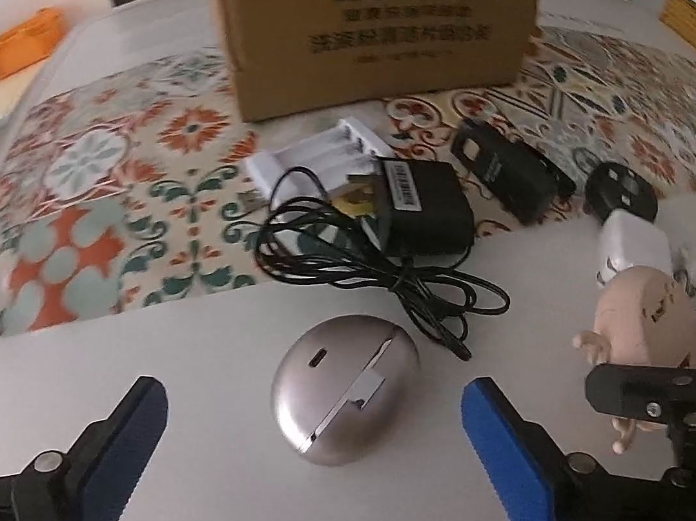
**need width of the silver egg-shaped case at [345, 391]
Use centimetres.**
4.6

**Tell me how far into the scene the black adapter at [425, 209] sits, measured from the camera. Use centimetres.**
17.2

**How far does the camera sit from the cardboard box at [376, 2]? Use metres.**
0.193

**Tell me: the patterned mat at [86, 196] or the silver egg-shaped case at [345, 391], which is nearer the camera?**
silver egg-shaped case

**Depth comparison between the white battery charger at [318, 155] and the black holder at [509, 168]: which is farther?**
white battery charger

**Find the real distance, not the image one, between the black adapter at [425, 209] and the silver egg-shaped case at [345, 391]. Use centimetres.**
8.9

